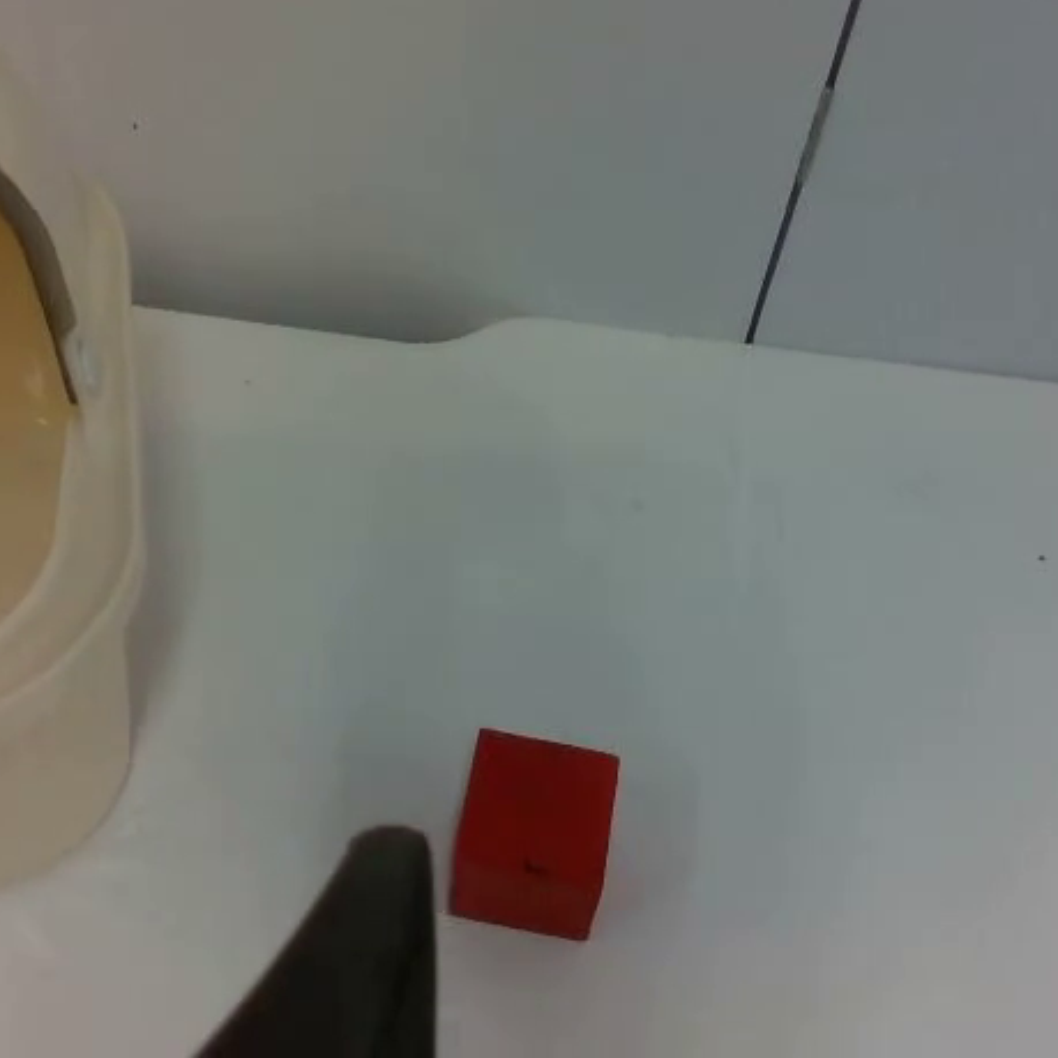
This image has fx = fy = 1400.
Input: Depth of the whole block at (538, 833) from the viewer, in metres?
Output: 0.464
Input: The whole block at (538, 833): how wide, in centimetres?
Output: 4.9
